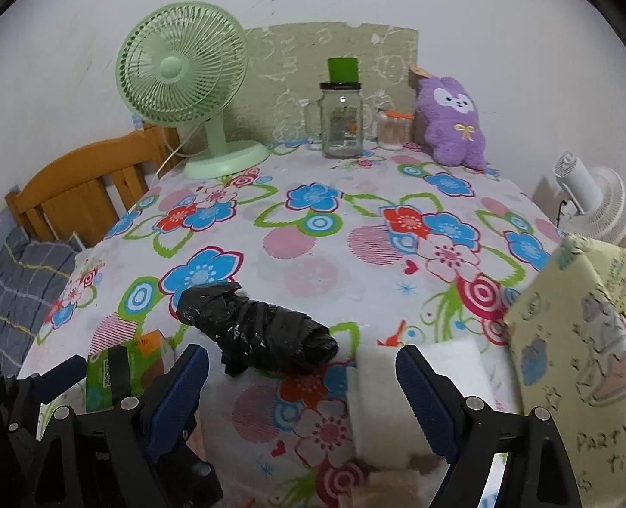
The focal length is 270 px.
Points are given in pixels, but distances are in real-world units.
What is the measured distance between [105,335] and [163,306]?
0.069 m

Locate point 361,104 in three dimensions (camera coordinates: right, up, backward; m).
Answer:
(0.086, 0.260, -0.402)

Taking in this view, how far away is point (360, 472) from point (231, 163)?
18.35 inches

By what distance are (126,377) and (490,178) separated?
580 mm

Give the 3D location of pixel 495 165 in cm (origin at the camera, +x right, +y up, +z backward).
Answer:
(49.5, 25.1, -57.0)

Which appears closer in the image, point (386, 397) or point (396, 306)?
point (386, 397)

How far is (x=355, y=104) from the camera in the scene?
396 millimetres

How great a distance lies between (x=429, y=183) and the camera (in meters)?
0.374

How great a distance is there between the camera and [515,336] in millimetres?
144

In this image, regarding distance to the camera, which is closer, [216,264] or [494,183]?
[216,264]

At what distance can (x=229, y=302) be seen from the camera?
0.165 m

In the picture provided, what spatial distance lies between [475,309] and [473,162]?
375 mm

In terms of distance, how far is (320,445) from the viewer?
121mm

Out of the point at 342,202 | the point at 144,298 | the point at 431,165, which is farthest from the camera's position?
the point at 431,165

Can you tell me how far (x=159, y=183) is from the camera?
45.6 centimetres

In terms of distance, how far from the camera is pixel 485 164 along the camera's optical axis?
0.436m

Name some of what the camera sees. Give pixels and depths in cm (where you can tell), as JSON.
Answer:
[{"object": "glass jar", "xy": [342, 115]}, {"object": "green desk fan", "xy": [183, 76], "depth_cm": 28.3}, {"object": "purple plush", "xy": [450, 119], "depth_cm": 41.0}, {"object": "small cup", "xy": [392, 130], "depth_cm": 47.6}, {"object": "white fan", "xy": [592, 197]}, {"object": "yellow fabric box", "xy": [584, 369]}]

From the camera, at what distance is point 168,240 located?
0.945 feet
